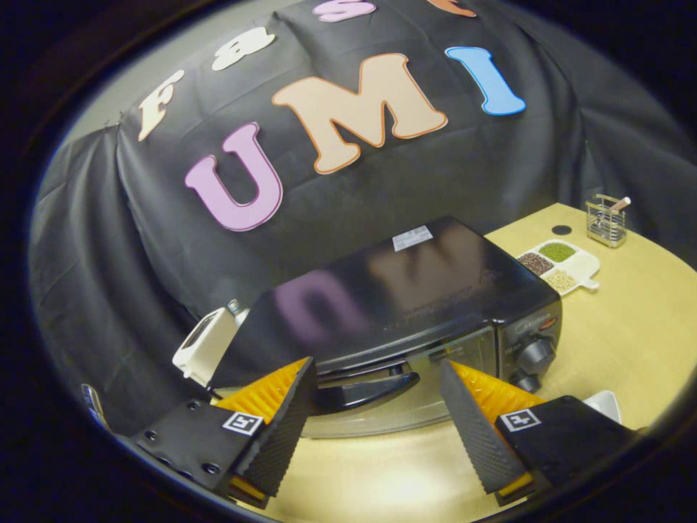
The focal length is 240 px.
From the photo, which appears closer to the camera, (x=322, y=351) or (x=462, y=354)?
(x=462, y=354)

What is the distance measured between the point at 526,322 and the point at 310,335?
0.165m

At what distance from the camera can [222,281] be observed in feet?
2.368

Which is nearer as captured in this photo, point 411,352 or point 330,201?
point 411,352

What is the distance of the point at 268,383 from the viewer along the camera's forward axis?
10.5 cm

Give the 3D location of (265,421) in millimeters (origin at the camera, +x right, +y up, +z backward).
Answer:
(-37, -72, -70)

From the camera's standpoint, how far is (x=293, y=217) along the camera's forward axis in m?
0.613

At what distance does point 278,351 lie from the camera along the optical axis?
0.625ft

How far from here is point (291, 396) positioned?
94 millimetres

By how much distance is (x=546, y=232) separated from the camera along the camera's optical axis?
0.439 meters

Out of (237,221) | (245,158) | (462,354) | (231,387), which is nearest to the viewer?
(462,354)

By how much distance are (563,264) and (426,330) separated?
1.314ft

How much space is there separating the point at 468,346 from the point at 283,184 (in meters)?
0.580

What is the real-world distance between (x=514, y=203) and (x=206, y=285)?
1027 mm

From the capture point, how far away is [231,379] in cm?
17.5

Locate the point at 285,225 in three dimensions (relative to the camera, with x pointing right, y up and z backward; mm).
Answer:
(-172, 112, -626)

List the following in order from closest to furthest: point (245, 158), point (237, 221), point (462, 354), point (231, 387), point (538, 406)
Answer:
point (538, 406) → point (462, 354) → point (231, 387) → point (245, 158) → point (237, 221)

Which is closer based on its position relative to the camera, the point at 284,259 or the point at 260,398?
the point at 260,398

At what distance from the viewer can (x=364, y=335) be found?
0.161m

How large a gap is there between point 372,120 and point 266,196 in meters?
0.345

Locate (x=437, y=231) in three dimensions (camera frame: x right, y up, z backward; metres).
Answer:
(0.107, 0.043, -0.272)

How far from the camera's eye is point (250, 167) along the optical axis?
0.547m

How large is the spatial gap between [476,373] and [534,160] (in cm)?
71.4
